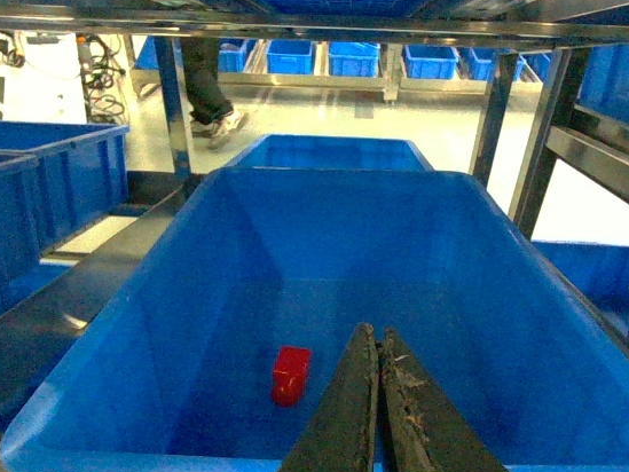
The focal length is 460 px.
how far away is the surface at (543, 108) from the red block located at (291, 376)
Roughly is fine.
Approximately 749 millimetres.
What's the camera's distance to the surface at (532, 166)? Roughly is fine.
923 millimetres from the camera.
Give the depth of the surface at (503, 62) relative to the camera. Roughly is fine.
Estimated at 879 millimetres.
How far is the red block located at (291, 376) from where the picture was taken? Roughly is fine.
425 millimetres from the camera.
